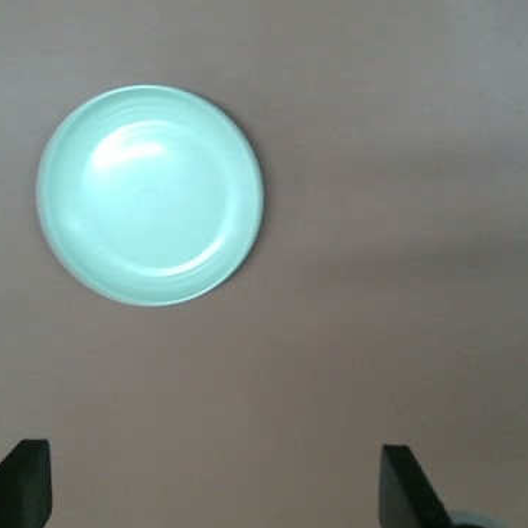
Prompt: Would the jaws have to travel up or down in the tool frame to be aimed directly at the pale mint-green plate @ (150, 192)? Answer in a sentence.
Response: To aim directly at the pale mint-green plate @ (150, 192), the end effector must shift, in its own frame, up.

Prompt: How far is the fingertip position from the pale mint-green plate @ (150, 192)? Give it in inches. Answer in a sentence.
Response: The distance from the fingertips to the pale mint-green plate @ (150, 192) is 15.4 in.

